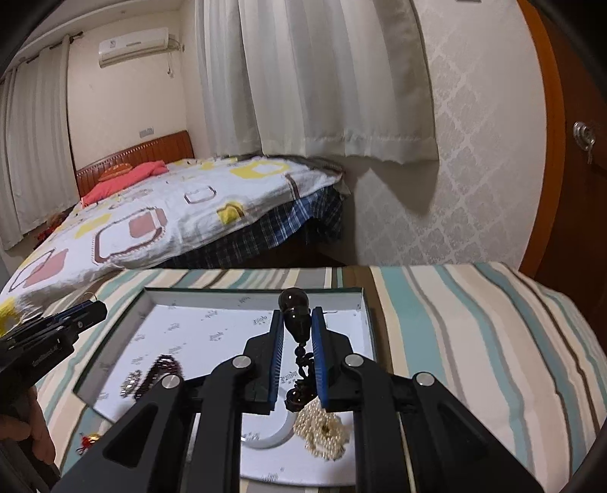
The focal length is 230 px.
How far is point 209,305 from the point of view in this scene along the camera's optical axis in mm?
309

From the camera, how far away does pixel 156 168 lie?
67.30 inches

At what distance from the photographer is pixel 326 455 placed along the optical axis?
134mm

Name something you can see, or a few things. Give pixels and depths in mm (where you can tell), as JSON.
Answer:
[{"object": "box", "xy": [250, 295], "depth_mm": 290}, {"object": "dark bead pendant", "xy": [293, 304], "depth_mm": 128}, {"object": "white bangle", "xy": [273, 435]}]

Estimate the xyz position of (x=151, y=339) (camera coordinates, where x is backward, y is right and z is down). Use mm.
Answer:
(-265, -200, 111)

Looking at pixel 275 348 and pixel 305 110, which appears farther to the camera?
pixel 305 110

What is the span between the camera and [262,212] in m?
0.730

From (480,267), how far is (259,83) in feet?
3.635

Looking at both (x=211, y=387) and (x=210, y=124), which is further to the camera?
(x=210, y=124)

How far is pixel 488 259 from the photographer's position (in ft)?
1.763

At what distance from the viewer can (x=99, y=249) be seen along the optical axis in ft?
1.669

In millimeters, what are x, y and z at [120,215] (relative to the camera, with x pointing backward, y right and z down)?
(-685, -668, -168)

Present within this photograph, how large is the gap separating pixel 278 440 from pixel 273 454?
1.4 centimetres

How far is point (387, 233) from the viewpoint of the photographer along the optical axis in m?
0.836

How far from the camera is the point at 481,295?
0.875 ft

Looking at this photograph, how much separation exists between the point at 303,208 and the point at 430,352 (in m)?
0.623

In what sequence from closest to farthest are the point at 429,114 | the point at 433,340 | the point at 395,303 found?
the point at 433,340
the point at 395,303
the point at 429,114

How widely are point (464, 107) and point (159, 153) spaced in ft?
8.718
